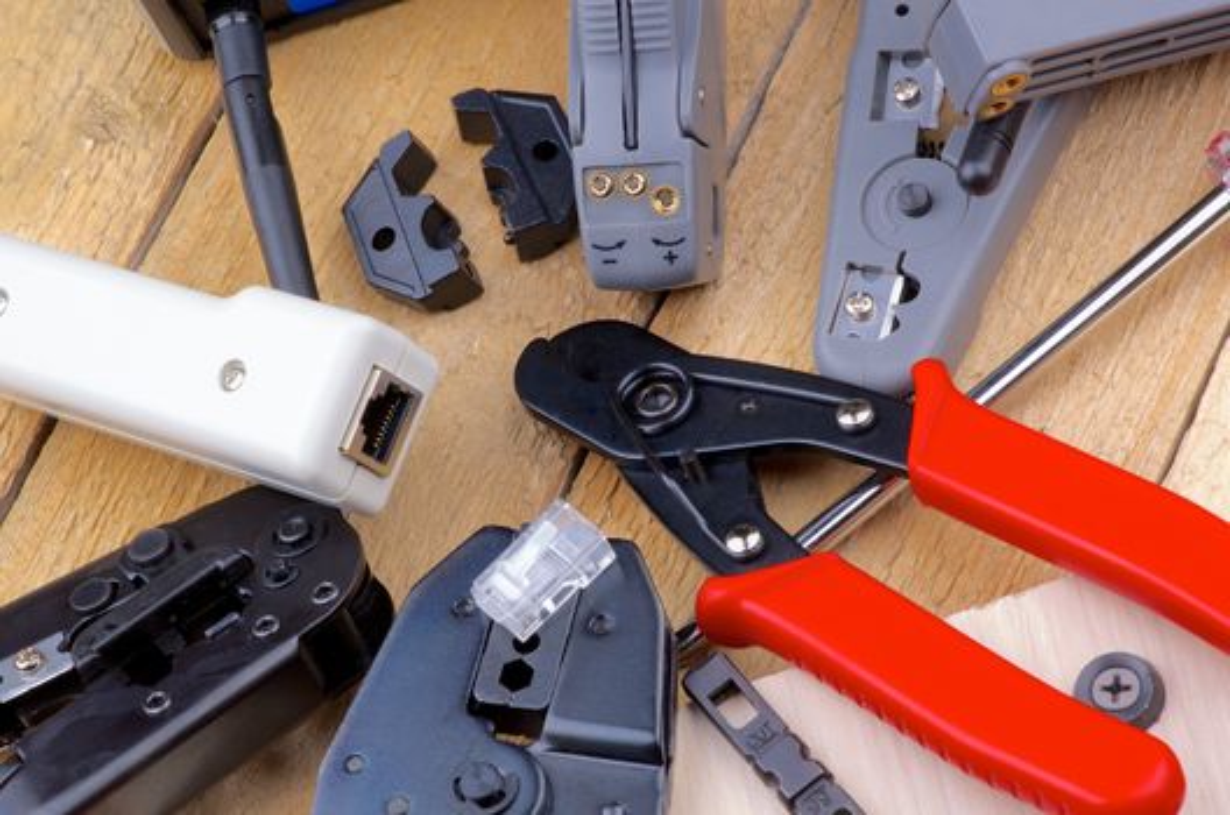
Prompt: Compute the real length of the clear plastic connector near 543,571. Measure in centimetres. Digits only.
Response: 2.1

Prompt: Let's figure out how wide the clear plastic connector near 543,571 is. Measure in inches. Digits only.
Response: 0.5

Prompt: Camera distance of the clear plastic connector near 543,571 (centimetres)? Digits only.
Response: 42.9

